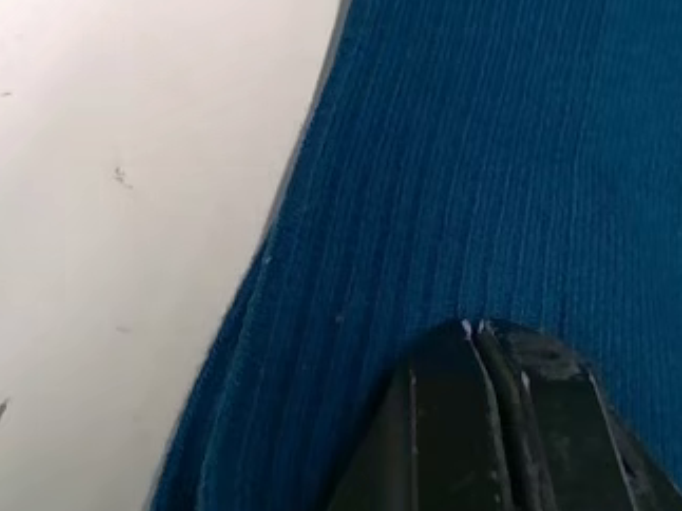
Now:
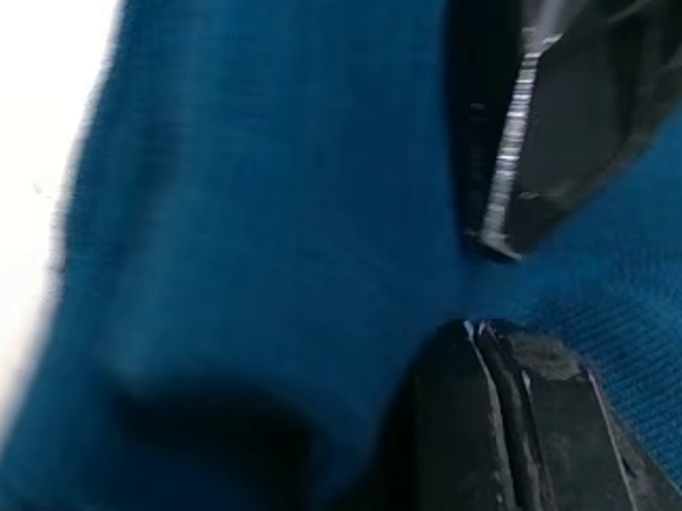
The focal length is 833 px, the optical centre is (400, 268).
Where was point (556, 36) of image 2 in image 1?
moved
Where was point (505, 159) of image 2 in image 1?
moved
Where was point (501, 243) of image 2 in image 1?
moved
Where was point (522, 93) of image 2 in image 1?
moved
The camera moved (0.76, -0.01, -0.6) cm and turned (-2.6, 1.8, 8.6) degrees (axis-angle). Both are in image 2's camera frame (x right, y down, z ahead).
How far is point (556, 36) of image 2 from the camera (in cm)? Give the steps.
In image 1: it moved, so can't triangulate
Depth by eye: about 7.7 cm
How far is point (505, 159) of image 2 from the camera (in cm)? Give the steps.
In image 1: it moved, so can't triangulate
Depth by eye: about 8.3 cm
